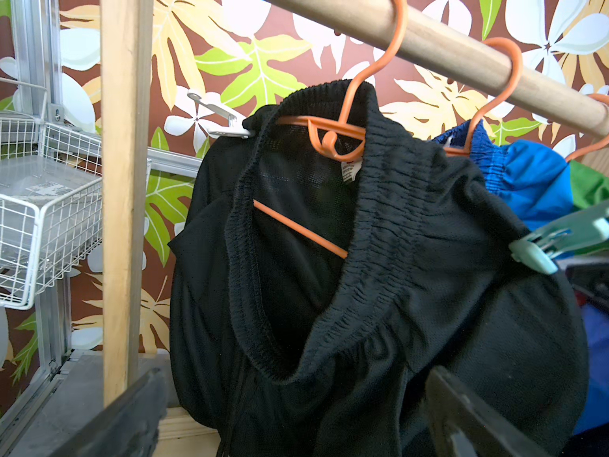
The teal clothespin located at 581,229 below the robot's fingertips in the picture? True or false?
False.
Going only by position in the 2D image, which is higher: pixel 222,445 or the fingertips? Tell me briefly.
The fingertips are higher in the 2D image.
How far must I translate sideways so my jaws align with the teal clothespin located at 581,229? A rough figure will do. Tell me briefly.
Close to 0.13m right.
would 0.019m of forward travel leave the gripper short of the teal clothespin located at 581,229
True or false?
true
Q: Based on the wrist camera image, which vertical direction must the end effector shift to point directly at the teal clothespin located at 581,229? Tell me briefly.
Up.
